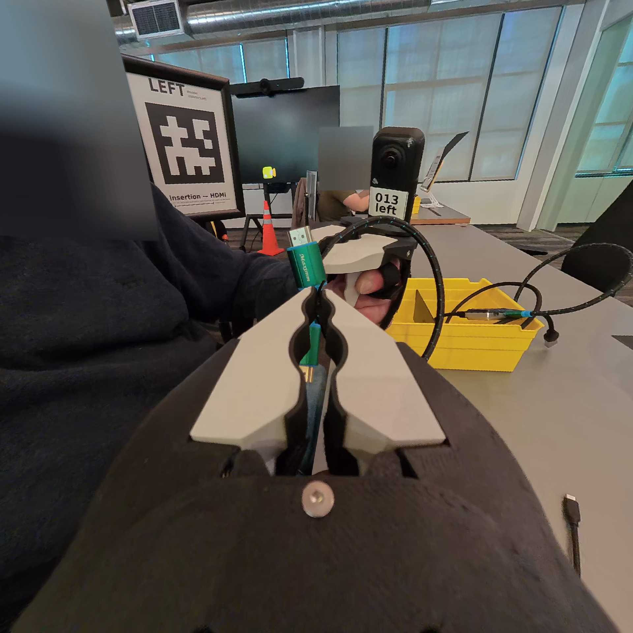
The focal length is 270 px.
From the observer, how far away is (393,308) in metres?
0.268

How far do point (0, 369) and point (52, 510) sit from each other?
0.342ft

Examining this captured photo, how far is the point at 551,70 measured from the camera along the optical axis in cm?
367.8

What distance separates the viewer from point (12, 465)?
6.94 inches

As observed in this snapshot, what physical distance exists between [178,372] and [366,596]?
296mm

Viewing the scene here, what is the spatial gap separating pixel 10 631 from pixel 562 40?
620.5cm

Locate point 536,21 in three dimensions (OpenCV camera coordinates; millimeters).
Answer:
(2929, -3927, 3540)

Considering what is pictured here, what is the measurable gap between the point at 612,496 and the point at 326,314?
40.9 centimetres

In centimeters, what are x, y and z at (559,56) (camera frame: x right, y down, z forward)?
(331.0, -353.0, 361.1)

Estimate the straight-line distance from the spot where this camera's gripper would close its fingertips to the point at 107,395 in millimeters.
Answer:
214

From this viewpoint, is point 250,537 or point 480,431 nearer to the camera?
point 250,537

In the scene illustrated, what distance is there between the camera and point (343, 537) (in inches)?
1.76

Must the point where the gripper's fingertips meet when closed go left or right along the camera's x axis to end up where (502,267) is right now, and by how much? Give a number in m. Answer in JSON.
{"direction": "right", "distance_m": 0.674}

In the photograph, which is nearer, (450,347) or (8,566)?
(8,566)

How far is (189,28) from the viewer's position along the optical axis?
346.4cm

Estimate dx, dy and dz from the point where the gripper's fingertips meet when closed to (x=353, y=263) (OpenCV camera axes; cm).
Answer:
(2.5, -2.1, 2.7)

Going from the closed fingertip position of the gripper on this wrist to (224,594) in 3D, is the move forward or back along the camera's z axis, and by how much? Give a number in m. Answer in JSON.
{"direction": "back", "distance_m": 0.113}

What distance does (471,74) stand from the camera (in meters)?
3.871

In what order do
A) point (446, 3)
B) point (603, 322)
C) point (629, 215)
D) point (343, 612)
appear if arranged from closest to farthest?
point (343, 612), point (603, 322), point (629, 215), point (446, 3)

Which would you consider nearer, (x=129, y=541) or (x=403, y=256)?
(x=129, y=541)

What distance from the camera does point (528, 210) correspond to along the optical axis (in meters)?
4.326

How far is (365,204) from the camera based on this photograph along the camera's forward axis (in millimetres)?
2036

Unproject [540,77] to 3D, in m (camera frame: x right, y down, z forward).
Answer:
(3.189, -3.395, 3.780)

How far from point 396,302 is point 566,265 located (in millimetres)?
1501

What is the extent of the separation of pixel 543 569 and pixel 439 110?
5.523 meters

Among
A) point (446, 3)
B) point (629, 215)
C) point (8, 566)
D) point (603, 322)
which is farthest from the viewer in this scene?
point (446, 3)

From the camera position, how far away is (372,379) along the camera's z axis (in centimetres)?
8.0
